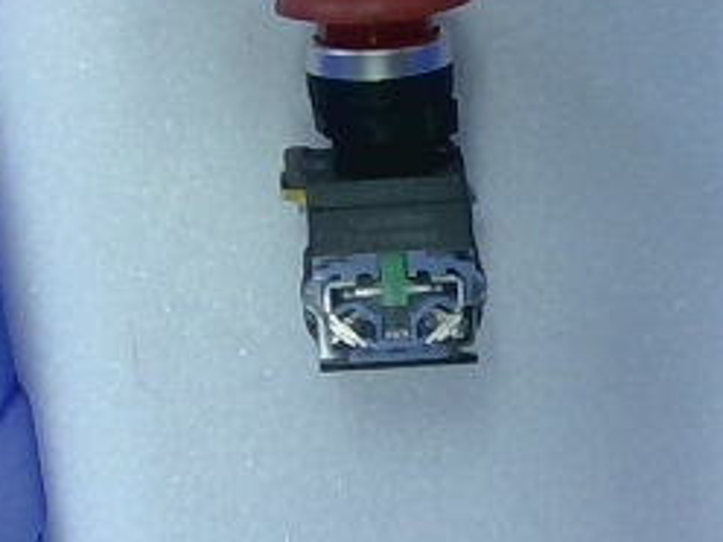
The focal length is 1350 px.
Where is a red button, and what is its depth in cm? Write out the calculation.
Pixel: (374, 4)
Edges: (275, 7), (456, 7)
Apparent size = 456 − 275 = 181 px
Physical size ≈ 3.4 cm
Distance from the camera = focal length × physical size ÷ apparent size = 1350 × 3.4 ÷ 181 = 25.4 cm
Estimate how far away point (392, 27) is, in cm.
25.8
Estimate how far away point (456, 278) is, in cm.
26.6
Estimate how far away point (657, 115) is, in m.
0.29
